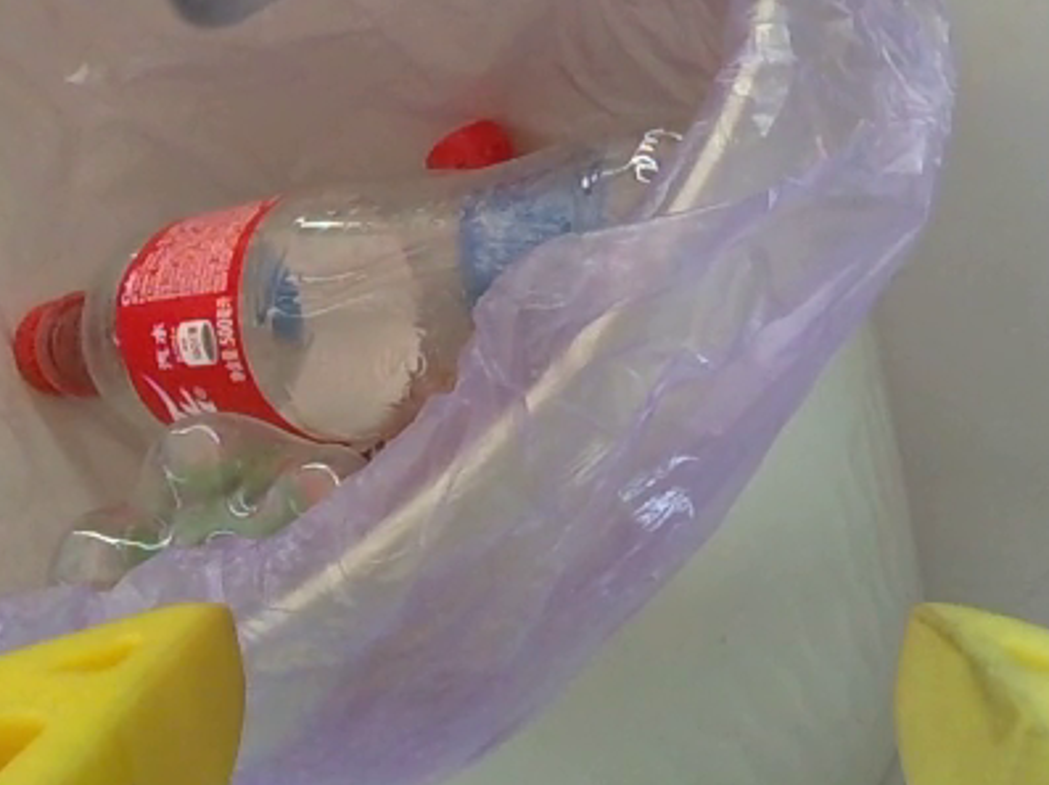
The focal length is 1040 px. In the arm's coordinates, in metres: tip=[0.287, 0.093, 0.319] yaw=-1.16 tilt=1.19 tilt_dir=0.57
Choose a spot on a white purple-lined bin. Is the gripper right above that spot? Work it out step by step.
White purple-lined bin: at (772, 709)
Spot straight below the gripper: below the picture
Error right in the picture ~ -0.015 m
Error up in the picture ~ 0.044 m
Picture right, in the arm's axes = (cos(yaw), sin(yaw)) = (cos(-1.16), sin(-1.16)) = (0.399, -0.917)
Picture up, in the arm's axes = (-sin(yaw), cos(yaw)) = (0.917, 0.399)
Move = error right * picture right + error up * picture up = -0.015 * (0.399, -0.917) + 0.044 * (0.917, 0.399) = (0.034, 0.031) m
Target = tip + move = (0.287, 0.093) + (0.034, 0.031) = (0.321, 0.124) m
Length of the move = sqrt(0.034**2 + 0.031**2) = 0.046 m
Lined up (within 0.02 m)? 0.046 >= 0.02, so no
